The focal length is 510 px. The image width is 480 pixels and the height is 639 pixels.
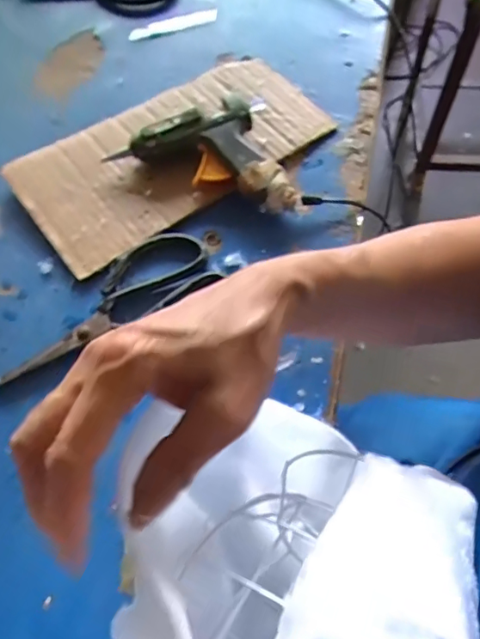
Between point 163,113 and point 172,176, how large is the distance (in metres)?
0.087

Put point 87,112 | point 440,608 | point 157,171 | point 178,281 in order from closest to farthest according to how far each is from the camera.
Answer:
1. point 440,608
2. point 178,281
3. point 157,171
4. point 87,112

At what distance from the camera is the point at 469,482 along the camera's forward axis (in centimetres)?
34.4

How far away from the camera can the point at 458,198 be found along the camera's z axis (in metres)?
1.259

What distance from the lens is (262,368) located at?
0.669ft

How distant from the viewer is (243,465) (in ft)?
1.065

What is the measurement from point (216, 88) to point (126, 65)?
104 mm

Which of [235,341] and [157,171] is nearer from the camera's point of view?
[235,341]

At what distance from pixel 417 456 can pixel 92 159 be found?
1.252 ft

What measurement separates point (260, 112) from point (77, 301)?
0.247 m

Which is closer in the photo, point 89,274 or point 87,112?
point 89,274

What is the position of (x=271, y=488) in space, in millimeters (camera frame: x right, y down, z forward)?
(20, 105, 320)

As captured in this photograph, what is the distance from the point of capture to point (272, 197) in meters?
0.427

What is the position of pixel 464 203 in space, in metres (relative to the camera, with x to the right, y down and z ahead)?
(0.557, -0.289, 1.274)

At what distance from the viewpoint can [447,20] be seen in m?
1.454

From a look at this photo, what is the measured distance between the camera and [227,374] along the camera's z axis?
196mm

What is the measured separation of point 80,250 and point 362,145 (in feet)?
0.889

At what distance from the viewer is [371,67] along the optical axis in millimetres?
528

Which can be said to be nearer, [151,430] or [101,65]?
[151,430]

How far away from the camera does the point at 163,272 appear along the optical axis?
40.9cm

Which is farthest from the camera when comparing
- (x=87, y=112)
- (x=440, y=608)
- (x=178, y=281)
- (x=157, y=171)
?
(x=87, y=112)

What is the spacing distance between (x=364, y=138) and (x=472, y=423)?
27.1cm

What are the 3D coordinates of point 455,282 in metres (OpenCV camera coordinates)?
(0.119, -0.021, 0.284)
